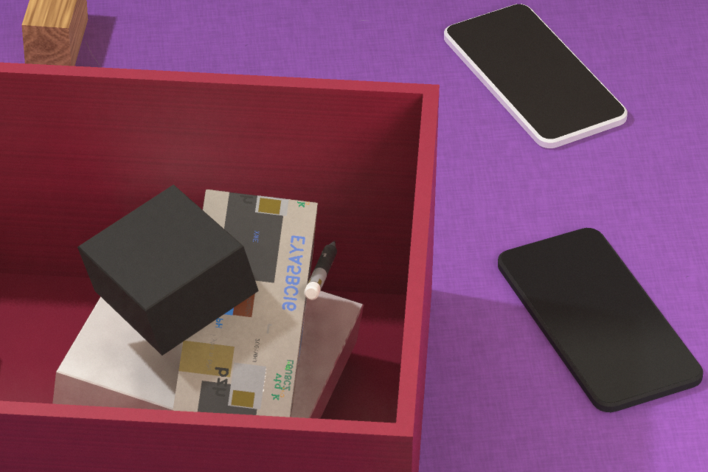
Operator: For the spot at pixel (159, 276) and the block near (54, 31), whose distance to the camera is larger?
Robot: the block near (54, 31)
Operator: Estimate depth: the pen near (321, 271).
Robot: 5.6 ft
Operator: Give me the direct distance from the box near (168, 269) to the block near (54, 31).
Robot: 1.3 ft
